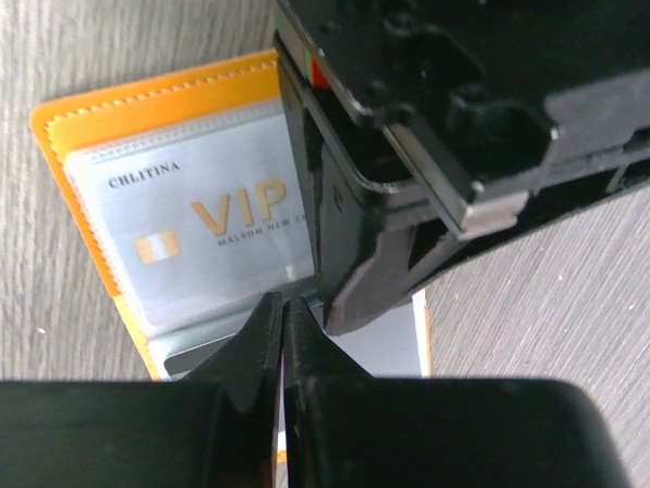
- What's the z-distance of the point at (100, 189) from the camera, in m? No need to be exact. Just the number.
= 0.12
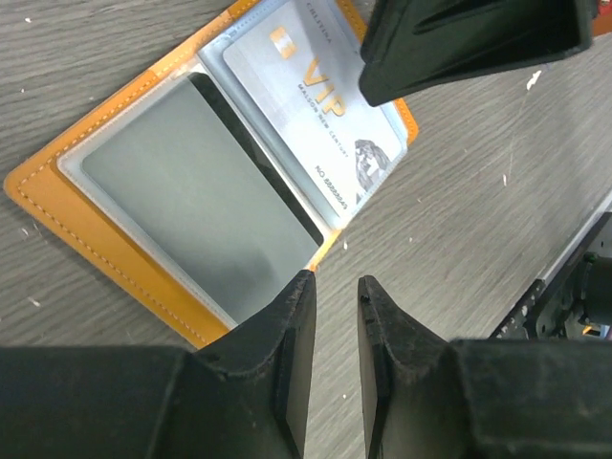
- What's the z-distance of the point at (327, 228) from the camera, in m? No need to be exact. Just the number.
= 0.19
